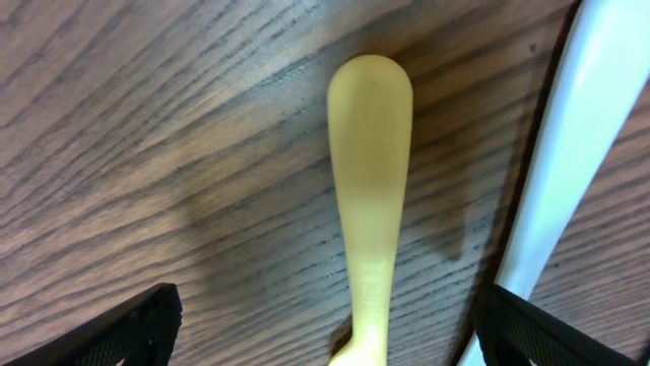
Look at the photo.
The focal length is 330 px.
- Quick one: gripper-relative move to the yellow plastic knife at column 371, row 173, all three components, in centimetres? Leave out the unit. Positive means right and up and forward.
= 1.4, 3.5, 1.3
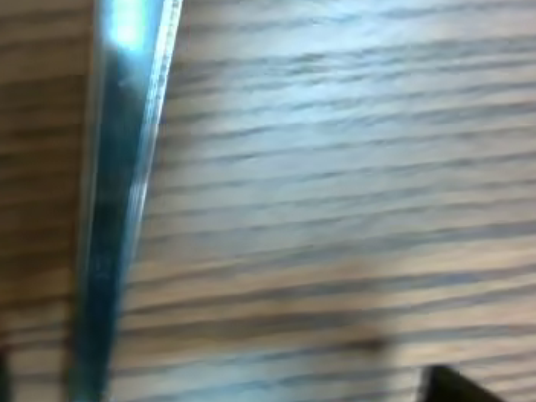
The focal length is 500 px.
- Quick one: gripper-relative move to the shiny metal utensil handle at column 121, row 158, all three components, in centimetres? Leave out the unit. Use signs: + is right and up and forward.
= -1.7, 4.0, 1.5
